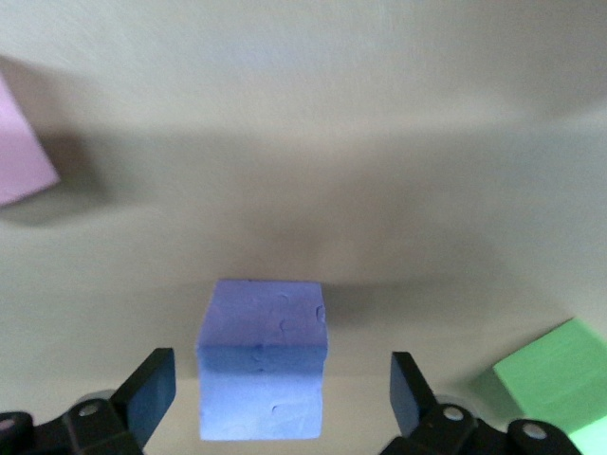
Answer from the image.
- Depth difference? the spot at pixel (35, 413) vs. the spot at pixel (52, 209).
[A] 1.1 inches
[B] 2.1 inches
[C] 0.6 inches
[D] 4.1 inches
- B
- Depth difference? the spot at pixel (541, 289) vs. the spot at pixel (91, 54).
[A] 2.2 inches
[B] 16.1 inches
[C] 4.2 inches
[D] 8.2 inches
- A
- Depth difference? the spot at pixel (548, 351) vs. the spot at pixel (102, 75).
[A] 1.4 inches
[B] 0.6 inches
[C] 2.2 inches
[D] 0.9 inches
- C
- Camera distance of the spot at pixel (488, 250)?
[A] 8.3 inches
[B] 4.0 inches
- A
